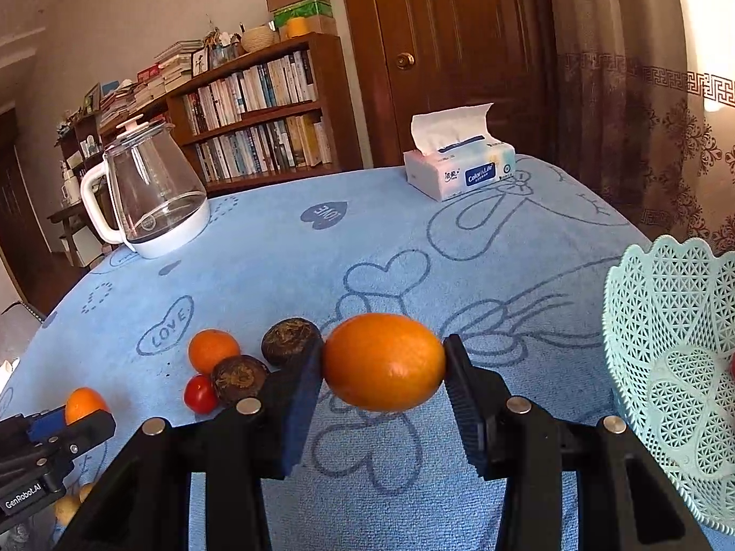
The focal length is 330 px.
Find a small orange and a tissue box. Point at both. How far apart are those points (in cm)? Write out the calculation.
Small orange: at (383, 363), depth ≈ 10.0 cm
Tissue box: at (457, 171), depth ≈ 38.3 cm
Difference across the image ≈ 16.8 cm
Depth difference = 38.3 - 10.0 = 28.3 cm
Straight-line distance = √(difference across the image² + depth difference²) = √(16.8² + 28.3²) = 32.9 cm
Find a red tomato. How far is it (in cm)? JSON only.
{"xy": [201, 397], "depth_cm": 18.1}
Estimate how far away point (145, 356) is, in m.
0.239
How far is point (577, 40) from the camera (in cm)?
65.9
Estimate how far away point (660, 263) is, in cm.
17.2
